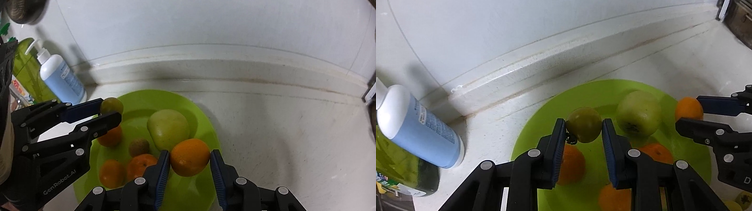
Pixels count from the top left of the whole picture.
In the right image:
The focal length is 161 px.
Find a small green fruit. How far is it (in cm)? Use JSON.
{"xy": [584, 124], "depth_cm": 10.9}
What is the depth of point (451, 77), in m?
0.16
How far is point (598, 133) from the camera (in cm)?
11.6
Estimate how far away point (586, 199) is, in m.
0.13
